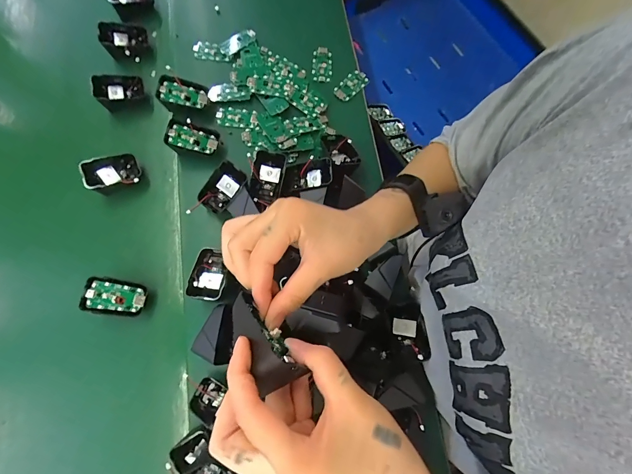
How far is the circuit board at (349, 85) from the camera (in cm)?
52.0
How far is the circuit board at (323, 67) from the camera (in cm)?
52.6
